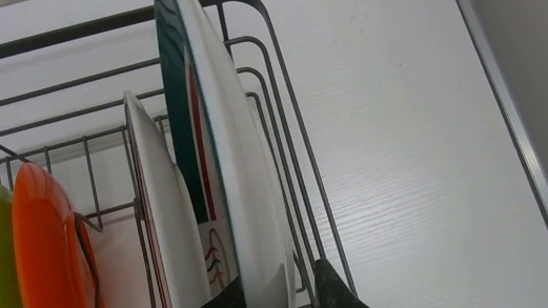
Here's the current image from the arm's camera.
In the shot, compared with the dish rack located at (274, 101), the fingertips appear lower.
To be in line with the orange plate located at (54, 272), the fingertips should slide 11.2 centimetres left.
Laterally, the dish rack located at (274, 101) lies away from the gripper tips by 2.0 centimetres left.
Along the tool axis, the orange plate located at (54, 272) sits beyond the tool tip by 2.3 centimetres.
